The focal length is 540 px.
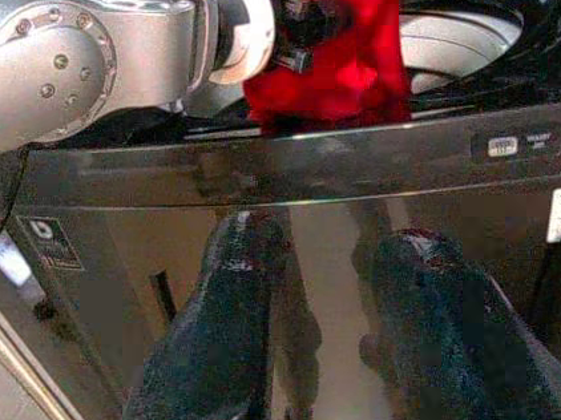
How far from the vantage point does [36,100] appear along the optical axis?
0.639ft

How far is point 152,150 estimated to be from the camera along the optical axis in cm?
39.4

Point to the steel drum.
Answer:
(451, 36)

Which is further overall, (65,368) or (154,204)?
(65,368)

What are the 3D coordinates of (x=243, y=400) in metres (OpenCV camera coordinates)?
(-0.004, 0.022, 0.061)

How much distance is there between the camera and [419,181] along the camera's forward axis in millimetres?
360

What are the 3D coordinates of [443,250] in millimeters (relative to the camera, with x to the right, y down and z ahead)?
(26, 7, 87)

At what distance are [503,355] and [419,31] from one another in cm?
60.7

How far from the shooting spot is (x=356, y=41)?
0.357 m

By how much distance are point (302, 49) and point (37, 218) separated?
0.275m

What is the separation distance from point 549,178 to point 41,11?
0.305m

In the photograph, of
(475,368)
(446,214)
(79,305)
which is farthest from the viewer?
(79,305)

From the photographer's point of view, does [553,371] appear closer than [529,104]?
Yes

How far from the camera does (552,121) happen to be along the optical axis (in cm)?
32.8

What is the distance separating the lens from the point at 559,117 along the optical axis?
32.6 cm

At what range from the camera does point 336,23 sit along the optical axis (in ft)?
1.094

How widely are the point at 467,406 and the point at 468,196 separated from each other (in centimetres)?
31.8

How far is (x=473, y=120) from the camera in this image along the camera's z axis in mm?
334
